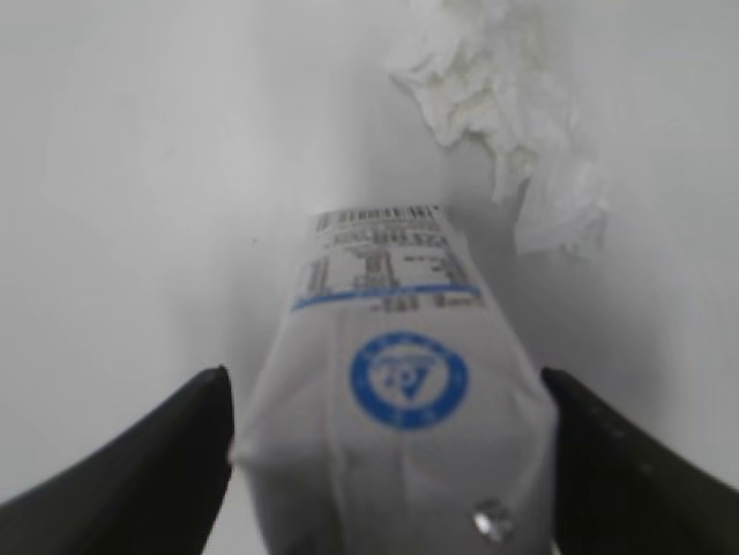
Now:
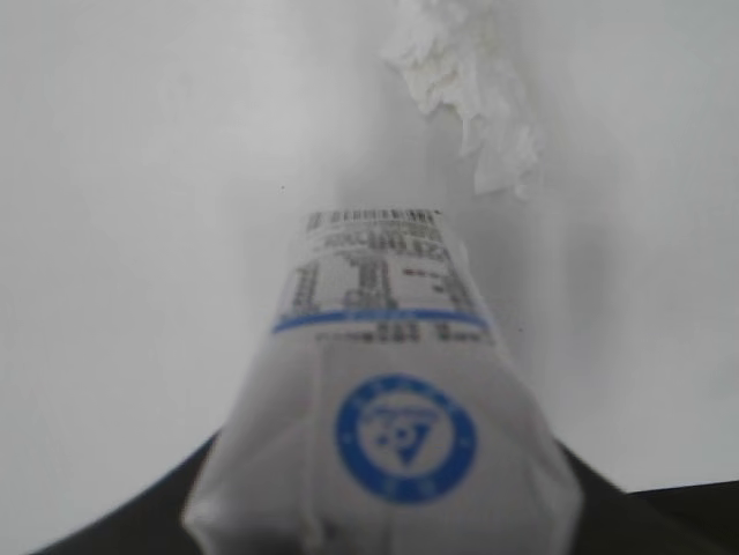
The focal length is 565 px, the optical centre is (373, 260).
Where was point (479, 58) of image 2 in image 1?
[521, 70]
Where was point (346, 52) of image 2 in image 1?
[342, 67]
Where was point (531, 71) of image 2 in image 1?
[585, 89]
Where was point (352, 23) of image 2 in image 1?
[349, 29]
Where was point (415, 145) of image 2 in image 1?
[431, 185]
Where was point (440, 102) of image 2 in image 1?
[466, 129]
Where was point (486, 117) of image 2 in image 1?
[530, 149]
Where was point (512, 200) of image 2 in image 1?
[558, 256]
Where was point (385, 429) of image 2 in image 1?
moved
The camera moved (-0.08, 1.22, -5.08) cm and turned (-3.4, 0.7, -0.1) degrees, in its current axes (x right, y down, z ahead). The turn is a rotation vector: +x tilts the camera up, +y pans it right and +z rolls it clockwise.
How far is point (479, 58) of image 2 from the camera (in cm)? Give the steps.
In image 1: (521, 70)
Lens distortion: small
Corrected for the turn = (521, 70) rotated by (3.4, -0.7, 0.1) degrees = (517, 33)
Parallax in x = 517 - 479 = 38 px
Pixels from centre = 517 - 373 = 144 px
Depth = (focal length · move right - pixels from centre · move ahead) / parallax = (565 · (-0.08) - 144 · (-5.08)) / 38 = (-45.2 - (-731.52)) / 38 = 686.32 / 38 = 18.1 cm
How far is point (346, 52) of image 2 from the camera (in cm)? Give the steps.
In image 1: (342, 67)
Lens distortion: small
Corrected for the turn = (342, 67) rotated by (3.4, -0.7, 0.1) degrees = (335, 29)
Parallax in y = 29 - 52 = -23 px
Pixels from centre = 29 - 260 = -231 px
Depth = (focal length · move down - pixels from centre · move ahead) / parallax = (565 · 1.22 - (-231) · (-5.08)) / (-23) = (689.3 - 1173.48) / (-23) = -484.18 / (-23) = 21.1 cm
